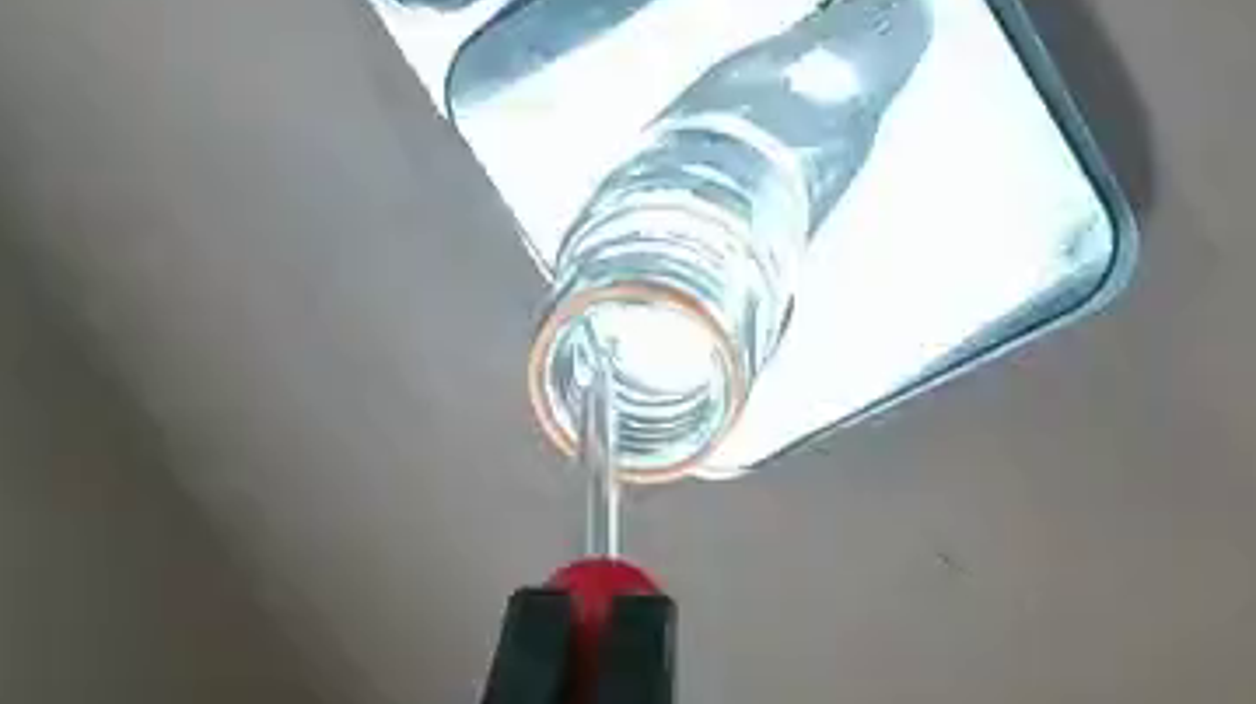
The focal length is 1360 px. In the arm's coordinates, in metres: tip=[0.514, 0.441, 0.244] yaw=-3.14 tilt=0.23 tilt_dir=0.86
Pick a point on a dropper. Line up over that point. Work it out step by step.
Dropper: at (586, 600)
Where the gripper would land: (702, 342)
Offset right in the picture ≈ 0.000 m
Offset up in the picture ≈ 0.012 m (measured parallel to the ground, though from here the point appears below the landing spot)
Picture right, in the arm's axes = (cos(yaw), sin(yaw)) = (cos(-3.14), sin(-3.14)) = (-1.000, -0.002)
Picture up, in the arm's axes = (-sin(yaw), cos(yaw)) = (0.002, -1.000)
Move = offset right * picture right + offset up * picture up = 0.000 * (-1.000, -0.002) + 0.012 * (0.002, -1.000) = (0.000, -0.012) m
Goal = tip + move = (0.514, 0.441) + (0.000, -0.012) = (0.514, 0.429) m
Distance to move = sqrt(0.000^2 + (-0.012)^2) = 0.012 m
Lined up before moving (within 0.02 m)? 0.012 < 0.02, so yes
